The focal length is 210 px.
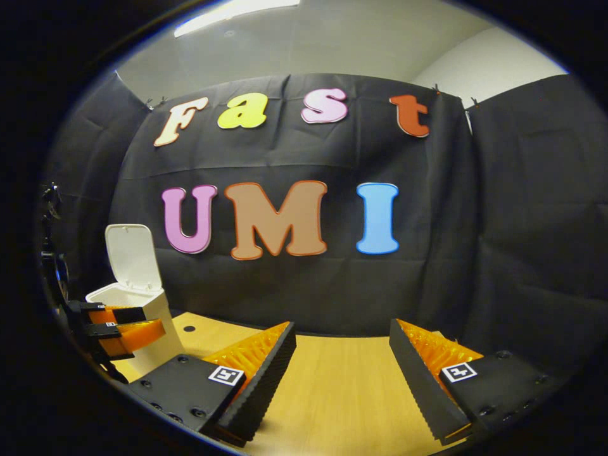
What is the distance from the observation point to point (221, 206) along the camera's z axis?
752 mm

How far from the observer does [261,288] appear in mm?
740

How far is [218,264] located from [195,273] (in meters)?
0.130

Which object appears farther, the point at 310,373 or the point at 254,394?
the point at 310,373

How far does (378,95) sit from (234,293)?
3.563 feet

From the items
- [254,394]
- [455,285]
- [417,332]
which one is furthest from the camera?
[455,285]

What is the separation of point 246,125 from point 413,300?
1010 mm

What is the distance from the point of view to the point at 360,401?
0.303 m

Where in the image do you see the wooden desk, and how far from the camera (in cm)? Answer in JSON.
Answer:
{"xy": [341, 392], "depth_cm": 34.9}

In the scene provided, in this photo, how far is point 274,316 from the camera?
2.397 ft

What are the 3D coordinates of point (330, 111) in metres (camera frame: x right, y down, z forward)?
(0.084, -0.525, 0.703)

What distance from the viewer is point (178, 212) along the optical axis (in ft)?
2.414

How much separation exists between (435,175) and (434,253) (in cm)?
33.0

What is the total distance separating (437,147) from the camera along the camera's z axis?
633 millimetres

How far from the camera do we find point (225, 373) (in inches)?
2.48

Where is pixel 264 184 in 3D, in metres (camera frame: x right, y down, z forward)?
(-0.144, -0.179, 0.731)

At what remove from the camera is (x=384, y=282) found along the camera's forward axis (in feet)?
2.180

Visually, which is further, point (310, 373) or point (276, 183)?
point (276, 183)
